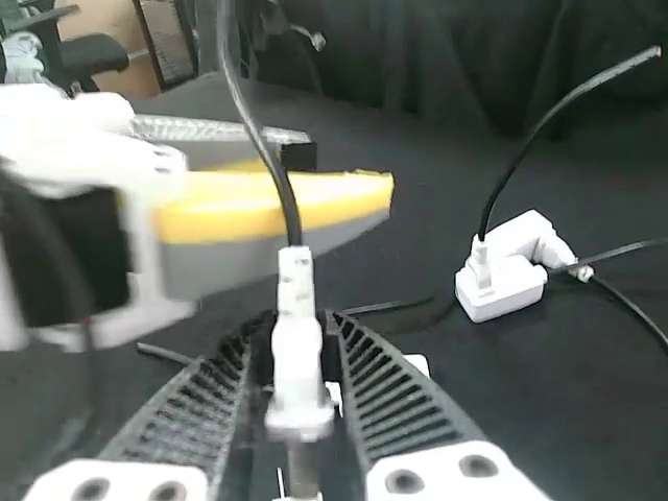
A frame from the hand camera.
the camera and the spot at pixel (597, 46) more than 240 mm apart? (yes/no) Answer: yes
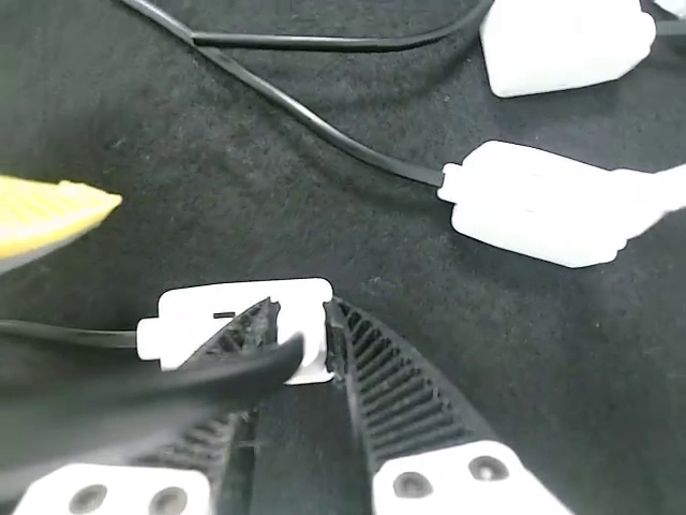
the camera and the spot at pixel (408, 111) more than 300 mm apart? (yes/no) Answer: no
